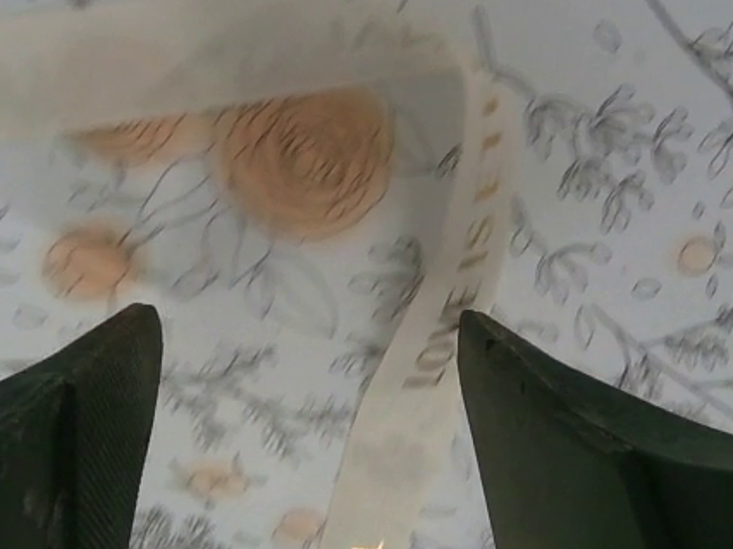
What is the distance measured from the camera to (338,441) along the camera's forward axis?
17.9 cm

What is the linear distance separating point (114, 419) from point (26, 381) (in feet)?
0.06

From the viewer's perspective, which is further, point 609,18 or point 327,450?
point 327,450

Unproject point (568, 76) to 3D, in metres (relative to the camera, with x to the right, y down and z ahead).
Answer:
(0.043, -0.043, 0.147)

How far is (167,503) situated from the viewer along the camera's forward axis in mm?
182

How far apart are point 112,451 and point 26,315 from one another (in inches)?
2.41

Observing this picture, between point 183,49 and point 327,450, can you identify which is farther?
point 327,450

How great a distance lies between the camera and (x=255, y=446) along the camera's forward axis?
17.7 cm

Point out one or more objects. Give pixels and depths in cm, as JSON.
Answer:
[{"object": "thin cream-white ribbon", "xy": [477, 219], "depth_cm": 15.8}, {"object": "table", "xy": [721, 30], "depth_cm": 14.7}]

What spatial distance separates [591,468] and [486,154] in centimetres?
8.6

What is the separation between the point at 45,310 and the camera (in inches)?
6.10

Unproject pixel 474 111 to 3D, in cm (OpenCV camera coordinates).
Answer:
(2.3, -3.6, 14.7)

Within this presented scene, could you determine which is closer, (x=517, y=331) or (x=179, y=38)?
(x=179, y=38)

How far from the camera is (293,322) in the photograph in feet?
0.54

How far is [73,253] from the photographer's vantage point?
0.492ft

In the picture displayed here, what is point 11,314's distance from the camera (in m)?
0.15

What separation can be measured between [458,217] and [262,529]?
0.10 metres

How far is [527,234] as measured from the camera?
0.16 metres
